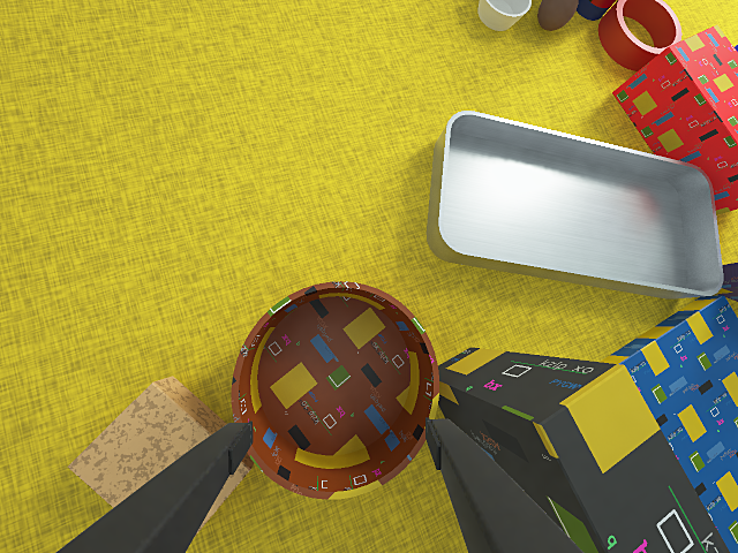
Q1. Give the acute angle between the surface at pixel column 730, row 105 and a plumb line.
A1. 90°

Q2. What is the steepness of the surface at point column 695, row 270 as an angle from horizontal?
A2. 90°

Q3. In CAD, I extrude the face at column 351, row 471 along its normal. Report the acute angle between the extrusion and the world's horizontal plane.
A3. 0°

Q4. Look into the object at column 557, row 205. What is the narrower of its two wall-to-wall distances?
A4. 5.3 in

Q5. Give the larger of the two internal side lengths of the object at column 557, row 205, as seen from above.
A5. 11.5 in

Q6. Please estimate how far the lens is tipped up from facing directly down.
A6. 14°

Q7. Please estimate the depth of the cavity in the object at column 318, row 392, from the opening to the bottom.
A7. 2.1 in

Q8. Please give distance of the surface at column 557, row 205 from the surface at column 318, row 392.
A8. 11.9 in

